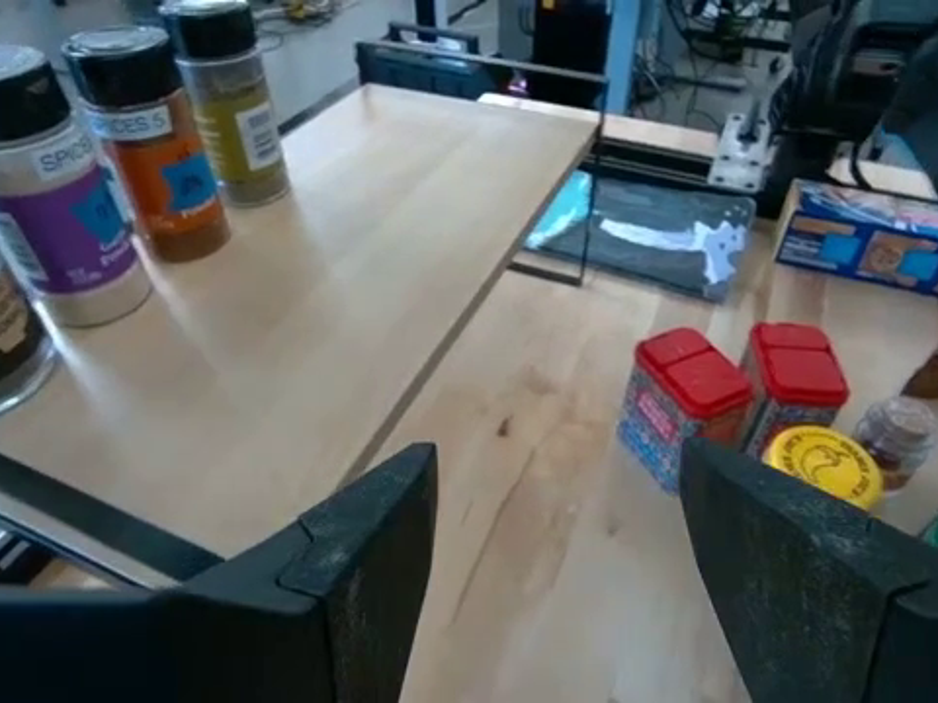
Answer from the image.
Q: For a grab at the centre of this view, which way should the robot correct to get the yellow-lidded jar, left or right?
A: right
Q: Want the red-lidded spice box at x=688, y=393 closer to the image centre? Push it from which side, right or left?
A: right
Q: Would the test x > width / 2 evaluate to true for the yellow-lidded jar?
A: yes
